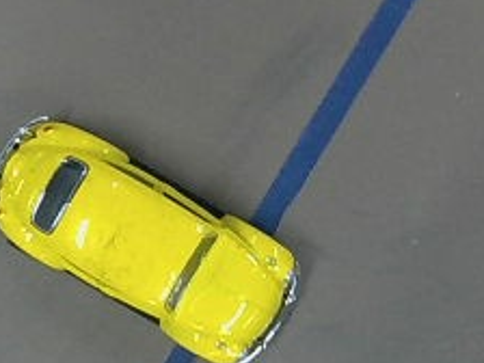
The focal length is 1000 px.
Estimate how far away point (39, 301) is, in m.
0.361
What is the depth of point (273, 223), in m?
0.361
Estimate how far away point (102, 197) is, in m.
0.324
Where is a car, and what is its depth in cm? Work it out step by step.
Pixel: (85, 210)
Edges: (109, 294), (172, 184)
Size in the image = √((172 − 109)² + (294 − 184)²) = 127 px
True size ≈ 4.4 cm
Distance = focal length × true size / size in the image = 1000 × 4.4 / 127 = 34.6 cm
